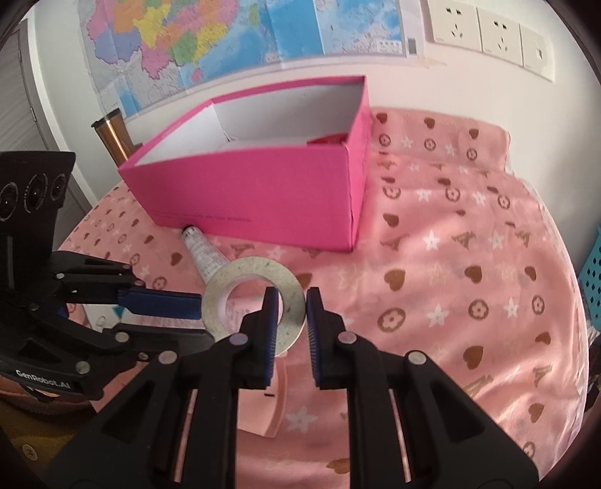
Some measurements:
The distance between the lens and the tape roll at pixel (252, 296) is 19.2 cm.
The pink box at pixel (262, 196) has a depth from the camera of 18.5 cm.
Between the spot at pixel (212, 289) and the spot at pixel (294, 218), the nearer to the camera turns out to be the spot at pixel (212, 289).
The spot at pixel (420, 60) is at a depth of 23.4 cm.
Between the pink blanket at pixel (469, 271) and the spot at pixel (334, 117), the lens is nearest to the pink blanket at pixel (469, 271).
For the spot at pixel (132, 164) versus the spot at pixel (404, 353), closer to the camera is the spot at pixel (404, 353).
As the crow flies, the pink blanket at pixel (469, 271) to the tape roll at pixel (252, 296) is 19.3 cm.
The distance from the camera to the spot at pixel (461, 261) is 16.6 cm.
